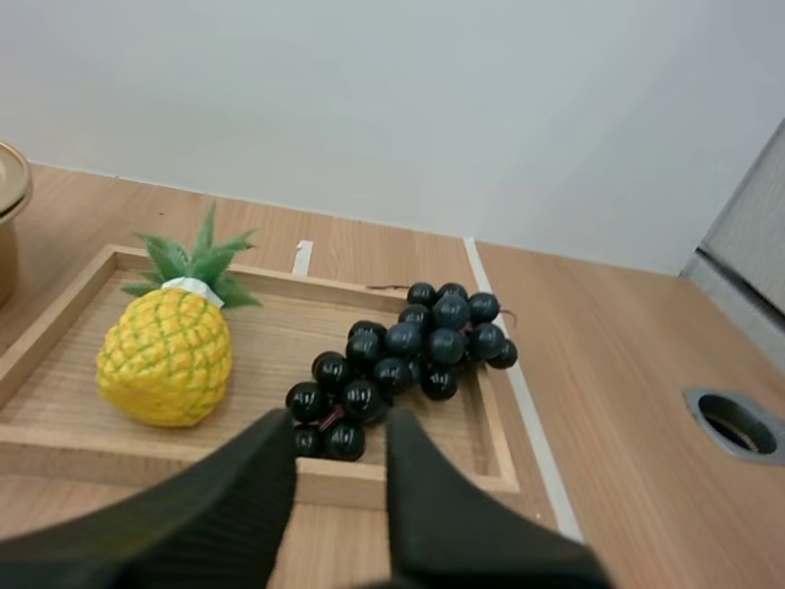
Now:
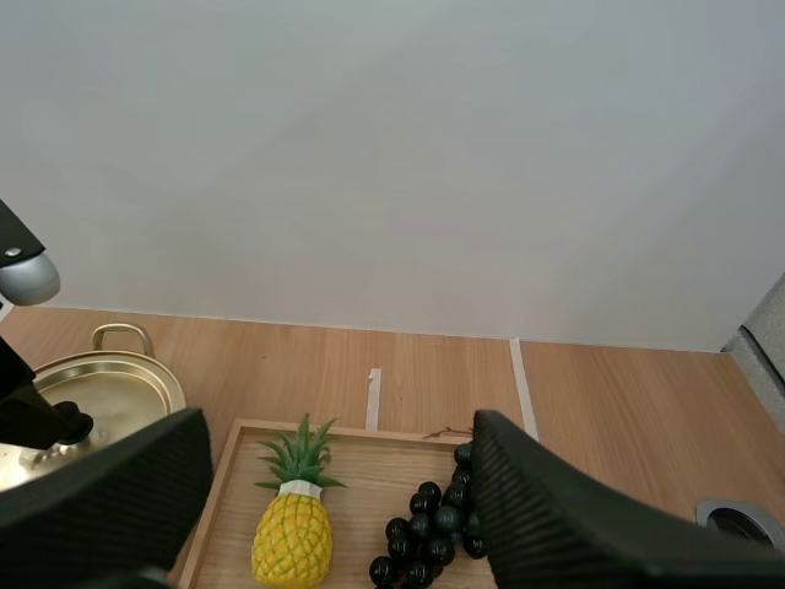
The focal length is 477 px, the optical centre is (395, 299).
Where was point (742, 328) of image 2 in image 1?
[699, 250]
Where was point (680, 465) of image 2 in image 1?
[659, 356]
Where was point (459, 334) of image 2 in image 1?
[406, 227]
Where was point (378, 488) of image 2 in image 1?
[302, 338]
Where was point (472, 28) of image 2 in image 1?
out of view
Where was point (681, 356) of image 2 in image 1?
[642, 274]
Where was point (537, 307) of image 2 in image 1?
[498, 195]
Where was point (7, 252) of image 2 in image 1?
out of view
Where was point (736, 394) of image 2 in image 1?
[701, 308]
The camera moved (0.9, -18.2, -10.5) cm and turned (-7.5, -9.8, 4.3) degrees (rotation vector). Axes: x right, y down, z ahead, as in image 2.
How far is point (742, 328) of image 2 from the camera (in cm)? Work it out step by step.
Match in image 1: (699, 250)
Lens distortion: small
Corrected for the turn = (699, 250) rotated by (7.5, 9.8, -4.3) degrees = (832, 144)
Disparity in y = 144 − 328 = -184 px
Pixels from centre = 144 − 299 = -155 px
Depth = (focal length × move down − pixels from centre × move ahead) ÷ disparity = (477 × (-18.2) − (-155) × (-10.5)) ÷ (-184) = (-8681.4 − 1627.5) ÷ (-184) = -10308.9 ÷ (-184) = 56.0 cm
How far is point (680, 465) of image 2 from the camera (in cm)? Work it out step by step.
Match in image 1: (659, 356)
Lens distortion: small
Corrected for the turn = (659, 356) rotated by (7.5, 9.8, -4.3) degrees = (778, 271)
Disparity in y = 271 − 465 = -194 px
Pixels from centre = 271 − 299 = -28 px
Depth = (focal length × move down − pixels from centre × move ahead) ÷ disparity = (477 × (-18.2) − (-28) × (-10.5)) ÷ (-194) = (-8681.4 − 294) ÷ (-194) = -8975.4 ÷ (-194) = 46.3 cm
